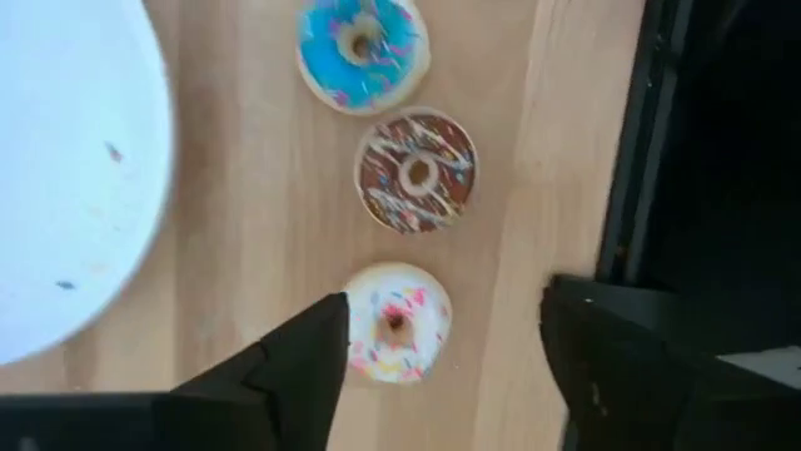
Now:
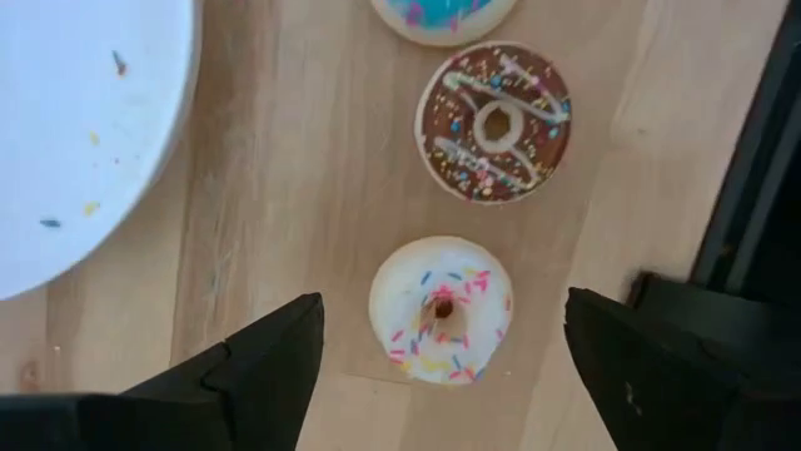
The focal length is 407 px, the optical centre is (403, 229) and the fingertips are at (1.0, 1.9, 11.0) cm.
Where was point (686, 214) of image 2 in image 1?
[584, 225]
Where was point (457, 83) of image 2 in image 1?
[381, 147]
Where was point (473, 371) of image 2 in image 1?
[421, 369]
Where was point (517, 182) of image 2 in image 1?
[437, 216]
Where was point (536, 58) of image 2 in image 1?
[440, 120]
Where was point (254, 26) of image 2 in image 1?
[220, 111]
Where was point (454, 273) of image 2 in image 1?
[396, 292]
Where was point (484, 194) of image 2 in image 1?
[413, 228]
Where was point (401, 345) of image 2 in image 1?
[362, 355]
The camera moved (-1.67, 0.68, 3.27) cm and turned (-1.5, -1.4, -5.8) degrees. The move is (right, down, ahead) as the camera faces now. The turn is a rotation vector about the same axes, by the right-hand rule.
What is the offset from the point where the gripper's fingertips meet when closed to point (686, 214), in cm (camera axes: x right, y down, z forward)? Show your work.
In image 1: (584, 225)
Lens distortion: small
With the camera's turn undone = (584, 225) rotated by (1.5, 1.4, 5.8) degrees = (596, 233)
Parallax in x = 596 - 686 = -90 px
Pixels from centre = 596 - 403 = 193 px
Depth = (focal length * move right - pixels from centre * move ahead) / parallax = (407 * (-1.67) - 193 * 3.27) / (-90) = (-679.69 - 631.11) / (-90) = -1310.8 / (-90) = 14.6 cm
Right of the camera: about 10.3 cm
Down from the camera: about -0.5 cm
From the fingertips = (right, down, depth) - fingertips = (10.3, -0.5, 14.6) - (1.0, 1.9, 11.0) = (9.3, -2.4, 3.6) cm
Is that point where the fingertips would close? no
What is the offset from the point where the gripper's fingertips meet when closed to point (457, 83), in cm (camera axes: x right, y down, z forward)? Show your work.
In image 1: (381, 147)
Lens distortion: small
With the camera's turn undone = (381, 147) rotated by (1.5, 1.4, 5.8) degrees = (400, 135)
Parallax in x = 400 - 457 = -57 px
Pixels from centre = 400 - 403 = -3 px
Depth = (focal length * move right - pixels from centre * move ahead) / parallax = (407 * (-1.67) - (-3) * 3.27) / (-57) = (-679.69 - (-9.81)) / (-57) = -669.88 / (-57) = 11.8 cm
Right of the camera = (x - centre x) * depth / focal length = (457 - 403) * 11.8 / 407 = 1.6 cm
Down from the camera = (y - centre y) * depth / focal length = (83 - 229) * 11.8 / 407 = -4.2 cm
From the fingertips = (right, down, depth) - fingertips = (1.6, -4.2, 11.8) - (1.0, 1.9, 11.0) = (0.6, -6.1, 0.8) cm
Is that point where the fingertips would close? no
